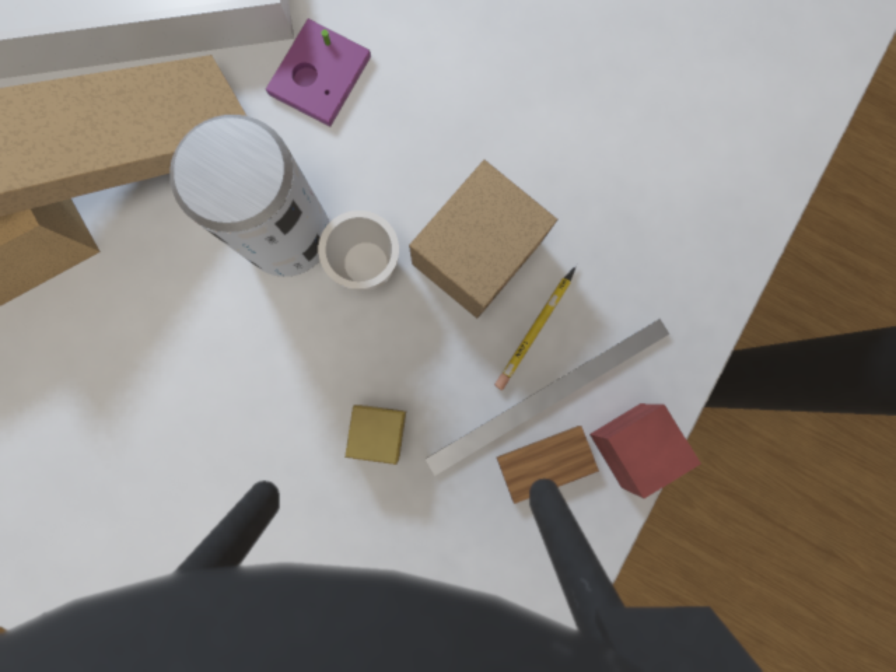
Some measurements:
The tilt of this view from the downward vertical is 6°.
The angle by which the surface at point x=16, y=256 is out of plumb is 0°.
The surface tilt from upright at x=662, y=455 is 90°.
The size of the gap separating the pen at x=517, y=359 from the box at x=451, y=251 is 2.9 cm.
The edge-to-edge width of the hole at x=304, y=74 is 2.0 cm.
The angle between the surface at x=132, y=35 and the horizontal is 90°.
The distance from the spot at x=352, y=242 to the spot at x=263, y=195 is 11.5 cm.
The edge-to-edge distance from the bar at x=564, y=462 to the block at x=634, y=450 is 0.5 cm.
